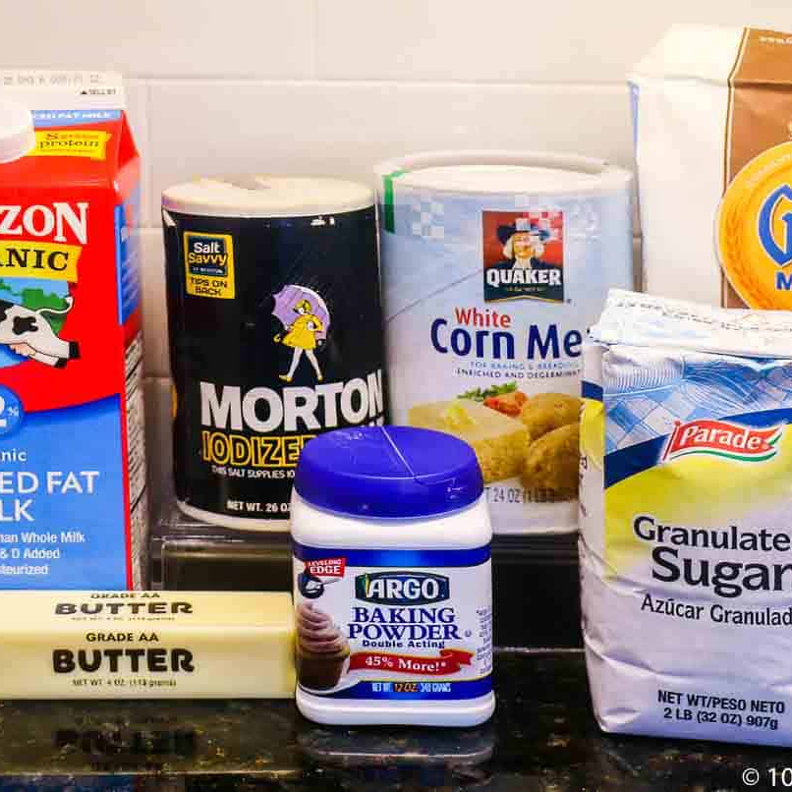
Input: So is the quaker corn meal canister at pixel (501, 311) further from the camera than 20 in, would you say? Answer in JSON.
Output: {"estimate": true}
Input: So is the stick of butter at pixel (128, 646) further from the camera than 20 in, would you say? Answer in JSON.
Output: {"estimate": true}
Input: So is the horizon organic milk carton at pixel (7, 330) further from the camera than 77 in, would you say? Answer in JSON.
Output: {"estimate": false}
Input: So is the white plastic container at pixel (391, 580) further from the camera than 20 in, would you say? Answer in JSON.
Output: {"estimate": true}
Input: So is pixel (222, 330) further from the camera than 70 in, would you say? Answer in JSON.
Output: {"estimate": false}
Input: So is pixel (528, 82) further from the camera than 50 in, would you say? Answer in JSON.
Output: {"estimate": false}
